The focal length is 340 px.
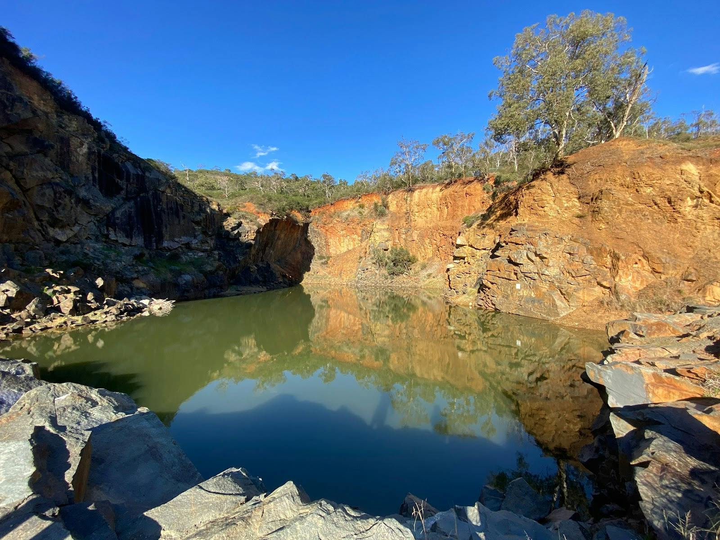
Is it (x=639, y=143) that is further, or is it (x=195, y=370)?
(x=639, y=143)

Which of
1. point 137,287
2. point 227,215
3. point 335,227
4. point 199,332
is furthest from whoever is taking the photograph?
point 335,227

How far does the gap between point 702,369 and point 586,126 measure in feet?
59.2

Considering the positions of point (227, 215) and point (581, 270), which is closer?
point (581, 270)

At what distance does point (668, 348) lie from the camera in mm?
6629

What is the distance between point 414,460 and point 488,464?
1089 millimetres

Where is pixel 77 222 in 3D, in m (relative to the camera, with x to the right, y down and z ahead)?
(-15.34, -2.55, 18.31)

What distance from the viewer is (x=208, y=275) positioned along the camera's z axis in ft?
83.8

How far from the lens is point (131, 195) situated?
22.0m

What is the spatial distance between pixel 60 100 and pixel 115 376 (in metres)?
21.3

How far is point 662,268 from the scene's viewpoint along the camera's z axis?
1332 cm

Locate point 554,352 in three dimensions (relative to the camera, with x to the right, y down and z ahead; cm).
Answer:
(588, 250, 1020)

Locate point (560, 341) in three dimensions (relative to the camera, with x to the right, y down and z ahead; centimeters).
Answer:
(684, 243, 1149)

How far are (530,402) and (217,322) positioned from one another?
1383cm

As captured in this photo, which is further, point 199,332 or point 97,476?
point 199,332

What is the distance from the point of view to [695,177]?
1373cm

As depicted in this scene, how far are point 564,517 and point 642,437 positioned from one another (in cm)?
151

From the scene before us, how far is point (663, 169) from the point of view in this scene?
14391 millimetres

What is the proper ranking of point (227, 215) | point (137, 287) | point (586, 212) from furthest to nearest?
point (227, 215) > point (137, 287) > point (586, 212)

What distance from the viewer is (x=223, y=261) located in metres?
27.4

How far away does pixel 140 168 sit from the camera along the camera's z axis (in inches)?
906

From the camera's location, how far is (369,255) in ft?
112

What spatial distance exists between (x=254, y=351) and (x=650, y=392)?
10.4 meters
